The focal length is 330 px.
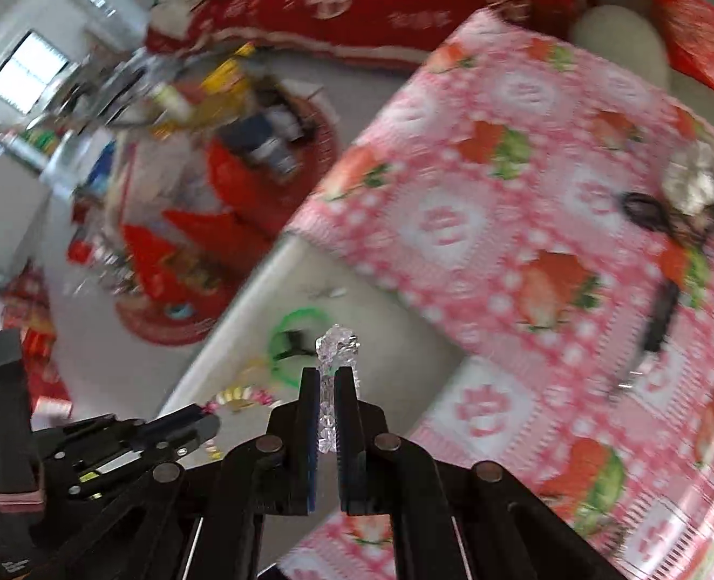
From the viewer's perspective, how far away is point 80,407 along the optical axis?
1201mm

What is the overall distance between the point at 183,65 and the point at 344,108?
1968 mm

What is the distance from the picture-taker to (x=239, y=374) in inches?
12.97

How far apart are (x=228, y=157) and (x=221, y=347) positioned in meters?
0.37

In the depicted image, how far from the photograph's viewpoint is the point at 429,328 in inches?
11.34

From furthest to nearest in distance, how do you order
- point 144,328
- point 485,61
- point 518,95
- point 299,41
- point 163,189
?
1. point 299,41
2. point 144,328
3. point 163,189
4. point 485,61
5. point 518,95

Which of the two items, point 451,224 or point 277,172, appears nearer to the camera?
point 451,224

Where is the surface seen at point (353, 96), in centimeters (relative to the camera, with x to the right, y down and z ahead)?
(0.1, -77.5, 117.1)

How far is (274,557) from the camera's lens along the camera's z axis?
0.744 feet

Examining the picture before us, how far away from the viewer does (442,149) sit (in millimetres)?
350

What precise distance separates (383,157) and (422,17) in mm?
875

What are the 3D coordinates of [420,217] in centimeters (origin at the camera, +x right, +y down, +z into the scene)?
(6.5, -7.4, 33.1)

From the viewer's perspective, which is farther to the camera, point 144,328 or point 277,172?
point 144,328

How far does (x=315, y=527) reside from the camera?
22.8 cm

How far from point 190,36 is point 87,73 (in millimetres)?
3689

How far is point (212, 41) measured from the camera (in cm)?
152.2

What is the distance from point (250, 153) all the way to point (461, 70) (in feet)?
1.35

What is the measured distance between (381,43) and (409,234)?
1.11m

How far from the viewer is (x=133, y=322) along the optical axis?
717 mm

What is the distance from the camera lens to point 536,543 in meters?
0.04

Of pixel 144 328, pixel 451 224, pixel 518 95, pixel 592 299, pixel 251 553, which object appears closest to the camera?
pixel 251 553

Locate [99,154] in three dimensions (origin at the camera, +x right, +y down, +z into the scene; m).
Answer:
(-0.660, -0.364, 0.621)

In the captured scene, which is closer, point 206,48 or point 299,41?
point 299,41
